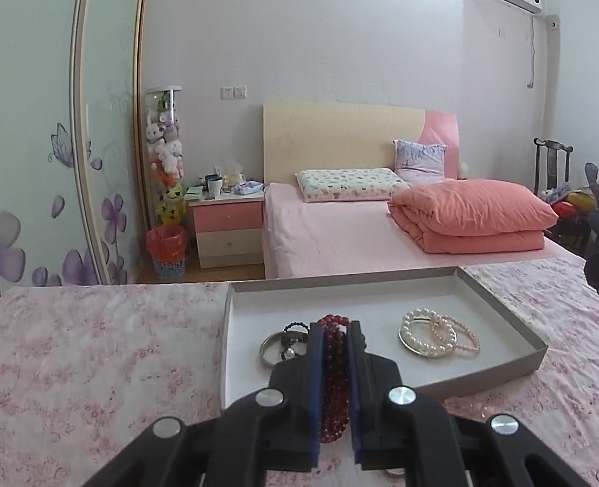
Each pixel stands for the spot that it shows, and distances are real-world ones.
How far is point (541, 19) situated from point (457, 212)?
8.955 ft

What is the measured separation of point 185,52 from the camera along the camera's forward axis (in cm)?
190.2

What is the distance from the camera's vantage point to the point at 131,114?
188.9 centimetres

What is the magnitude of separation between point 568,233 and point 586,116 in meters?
1.128

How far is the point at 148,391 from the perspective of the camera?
0.279 m

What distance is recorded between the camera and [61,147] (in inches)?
43.92

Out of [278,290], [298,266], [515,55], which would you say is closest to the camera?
[278,290]

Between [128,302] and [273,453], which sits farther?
[128,302]

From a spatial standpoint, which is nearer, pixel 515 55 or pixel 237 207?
pixel 237 207

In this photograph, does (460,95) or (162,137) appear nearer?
(162,137)

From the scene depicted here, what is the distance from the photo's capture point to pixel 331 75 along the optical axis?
2.103 m

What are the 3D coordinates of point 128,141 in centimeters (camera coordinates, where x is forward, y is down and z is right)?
(187.1, -65.0, -111.0)

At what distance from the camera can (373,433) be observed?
0.217ft

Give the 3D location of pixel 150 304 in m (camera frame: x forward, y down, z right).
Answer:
(0.425, 0.083, -0.208)

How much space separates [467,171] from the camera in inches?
97.46

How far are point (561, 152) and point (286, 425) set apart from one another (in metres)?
3.116

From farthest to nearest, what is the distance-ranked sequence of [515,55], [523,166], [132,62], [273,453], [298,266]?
[523,166] → [515,55] → [132,62] → [298,266] → [273,453]

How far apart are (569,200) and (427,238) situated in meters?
1.486

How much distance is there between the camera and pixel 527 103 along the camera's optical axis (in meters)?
2.336

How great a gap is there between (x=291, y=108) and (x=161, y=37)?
1082mm

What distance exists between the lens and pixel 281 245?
139.9 cm

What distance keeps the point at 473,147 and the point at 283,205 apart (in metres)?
1.751

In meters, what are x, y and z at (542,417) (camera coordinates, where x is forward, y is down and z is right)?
(0.219, 0.164, 0.223)
